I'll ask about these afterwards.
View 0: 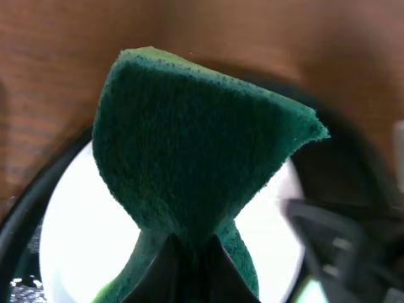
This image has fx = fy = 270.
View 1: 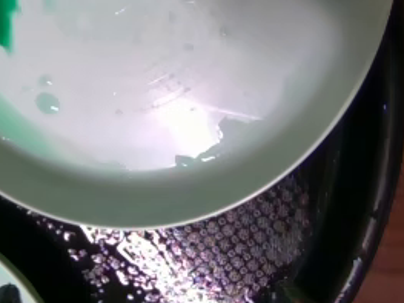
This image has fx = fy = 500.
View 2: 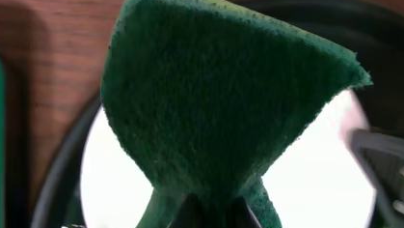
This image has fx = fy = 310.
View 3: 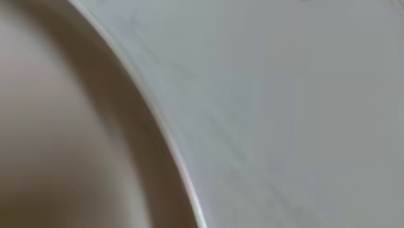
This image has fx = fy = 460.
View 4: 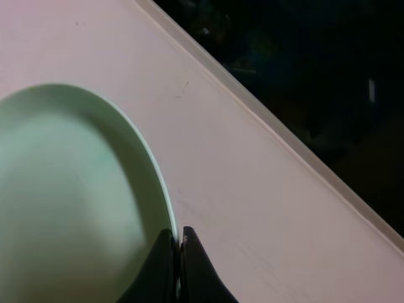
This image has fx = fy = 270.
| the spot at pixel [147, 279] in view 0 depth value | 2.4 inches. |
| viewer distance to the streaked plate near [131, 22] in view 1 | 7.3 inches. |
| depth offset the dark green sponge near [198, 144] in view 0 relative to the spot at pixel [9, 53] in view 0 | -3.1 inches. |
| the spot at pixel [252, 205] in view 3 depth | 20.1 inches. |
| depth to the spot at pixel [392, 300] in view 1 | 8.5 inches. |
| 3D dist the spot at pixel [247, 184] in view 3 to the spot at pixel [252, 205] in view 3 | 1.2 inches. |
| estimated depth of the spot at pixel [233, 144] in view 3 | 18.8 inches. |
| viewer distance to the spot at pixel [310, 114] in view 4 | 19.2 inches. |
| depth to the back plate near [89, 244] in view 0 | 7.0 inches. |
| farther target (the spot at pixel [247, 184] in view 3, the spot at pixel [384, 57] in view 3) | The spot at pixel [247, 184] in view 3. |
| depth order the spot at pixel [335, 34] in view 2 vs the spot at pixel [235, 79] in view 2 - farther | The spot at pixel [335, 34] in view 2. |
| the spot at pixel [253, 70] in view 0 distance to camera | 9.1 inches. |
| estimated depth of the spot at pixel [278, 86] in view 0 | 9.0 inches. |
